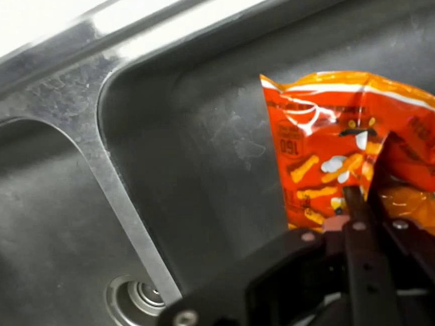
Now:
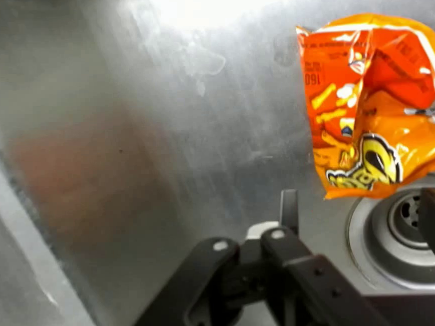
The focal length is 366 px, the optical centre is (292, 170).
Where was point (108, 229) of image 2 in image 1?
[200, 267]
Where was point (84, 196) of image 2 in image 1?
[187, 247]
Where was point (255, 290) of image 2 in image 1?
on the gripper
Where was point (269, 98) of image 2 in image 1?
hidden
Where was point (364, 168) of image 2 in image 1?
hidden
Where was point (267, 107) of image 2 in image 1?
hidden
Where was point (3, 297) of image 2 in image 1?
[75, 325]
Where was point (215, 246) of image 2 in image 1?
on the gripper
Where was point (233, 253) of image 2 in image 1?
on the gripper
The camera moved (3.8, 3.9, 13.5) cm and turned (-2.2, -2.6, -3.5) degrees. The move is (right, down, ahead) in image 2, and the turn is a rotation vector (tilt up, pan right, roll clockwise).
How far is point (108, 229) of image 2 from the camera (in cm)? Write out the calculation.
In image 1: (200, 267)
Lens distortion: small
Corrected for the turn = (200, 267) rotated by (2.2, 2.6, 3.5) degrees = (213, 246)
Parallax in x = 213 − 108 = 105 px
Pixels from centre = 213 − 292 = -79 px
Depth = (focal length × move right − pixels from centre × move ahead) / parallax = (366 × 3.8 − (-79) × 13.5) / 105 = (1390.8 − (-1066.5)) / 105 = 2457.3 / 105 = 23.4 cm
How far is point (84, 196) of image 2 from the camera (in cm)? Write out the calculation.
In image 1: (187, 247)
Lens distortion: small
Corrected for the turn = (187, 247) rotated by (2.2, 2.6, 3.5) degrees = (201, 226)
Parallax in x = 201 − 84 = 117 px
Pixels from centre = 201 − 292 = -91 px
Depth = (focal length × move right − pixels from centre × move ahead) / parallax = (366 × 3.8 − (-91) × 13.5) / 117 = (1390.8 − (-1228.5)) / 117 = 2619.3 / 117 = 22.4 cm
